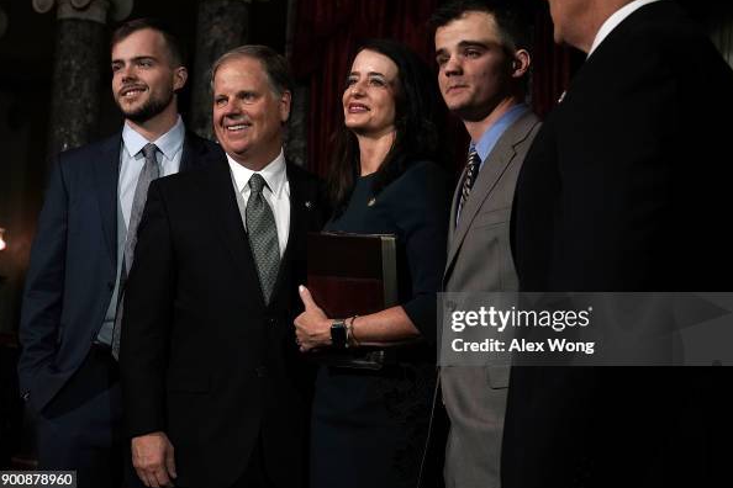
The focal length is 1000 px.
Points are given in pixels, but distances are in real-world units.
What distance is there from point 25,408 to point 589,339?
6.82 metres

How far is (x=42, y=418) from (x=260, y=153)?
98 cm

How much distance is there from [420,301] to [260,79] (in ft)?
2.84

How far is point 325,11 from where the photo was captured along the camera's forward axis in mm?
6628

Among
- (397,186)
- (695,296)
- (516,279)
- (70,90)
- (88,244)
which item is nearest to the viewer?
(695,296)

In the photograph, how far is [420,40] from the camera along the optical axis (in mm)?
6059

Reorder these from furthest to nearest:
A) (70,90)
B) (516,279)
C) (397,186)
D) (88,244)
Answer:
(70,90)
(88,244)
(397,186)
(516,279)

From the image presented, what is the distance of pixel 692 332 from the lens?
4.24 ft

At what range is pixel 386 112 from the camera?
2.49 m

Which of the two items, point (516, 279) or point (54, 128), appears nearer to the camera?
point (516, 279)

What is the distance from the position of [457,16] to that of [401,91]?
27 cm

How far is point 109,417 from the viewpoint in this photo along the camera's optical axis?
278cm

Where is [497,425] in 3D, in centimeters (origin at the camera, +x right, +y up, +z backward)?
(25, -35, -193)

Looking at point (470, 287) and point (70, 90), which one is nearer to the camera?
point (470, 287)

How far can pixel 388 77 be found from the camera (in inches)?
98.6

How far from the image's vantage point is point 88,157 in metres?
3.01

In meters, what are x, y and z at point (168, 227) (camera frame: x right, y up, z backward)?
(-0.51, 0.04, -2.58)

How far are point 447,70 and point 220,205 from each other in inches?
28.8

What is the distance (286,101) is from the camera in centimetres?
281

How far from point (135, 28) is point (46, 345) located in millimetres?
1021

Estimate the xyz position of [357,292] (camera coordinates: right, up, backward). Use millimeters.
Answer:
(-21, -113, -2314)

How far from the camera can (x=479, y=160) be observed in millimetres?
2216
